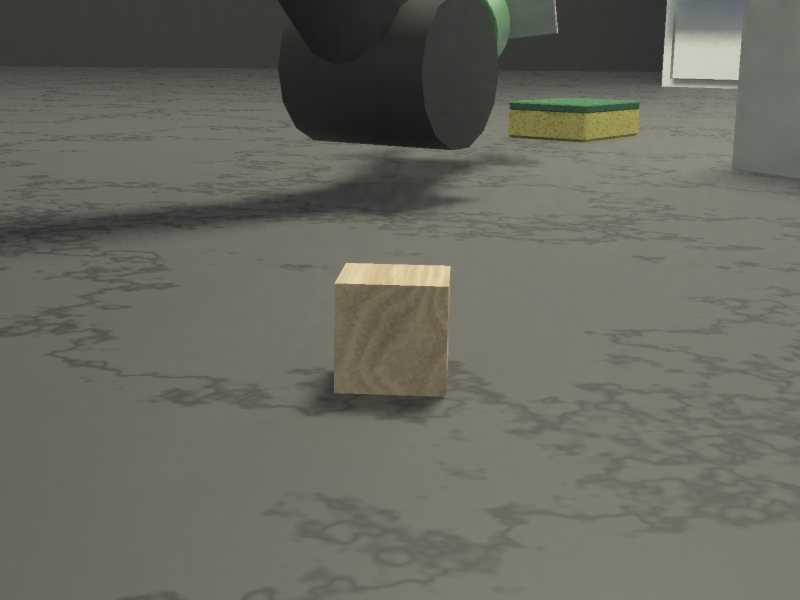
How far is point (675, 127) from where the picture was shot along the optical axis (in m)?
1.018

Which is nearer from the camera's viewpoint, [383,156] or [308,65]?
[308,65]

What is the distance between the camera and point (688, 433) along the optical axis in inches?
8.37

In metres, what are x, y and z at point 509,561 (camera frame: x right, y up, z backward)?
(0.014, -0.034, -0.159)

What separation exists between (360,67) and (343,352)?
0.279 meters

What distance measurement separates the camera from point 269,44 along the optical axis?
110.30 inches

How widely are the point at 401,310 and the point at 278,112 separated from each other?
3.023ft

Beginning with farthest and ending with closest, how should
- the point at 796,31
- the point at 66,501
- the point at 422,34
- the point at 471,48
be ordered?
the point at 796,31
the point at 471,48
the point at 422,34
the point at 66,501

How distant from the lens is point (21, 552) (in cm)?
15.9

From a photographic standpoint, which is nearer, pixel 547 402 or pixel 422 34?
pixel 547 402

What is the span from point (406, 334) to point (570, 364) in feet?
0.148

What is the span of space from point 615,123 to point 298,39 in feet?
1.389

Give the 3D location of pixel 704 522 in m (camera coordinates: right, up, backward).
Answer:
(0.044, -0.032, -0.173)

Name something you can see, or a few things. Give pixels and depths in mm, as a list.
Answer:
- sponge [573, 119]: 843 mm

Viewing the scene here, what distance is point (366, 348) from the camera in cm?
23.1

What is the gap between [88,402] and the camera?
0.735ft

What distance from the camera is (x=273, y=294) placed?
0.322 m

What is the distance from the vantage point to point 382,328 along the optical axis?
0.753ft
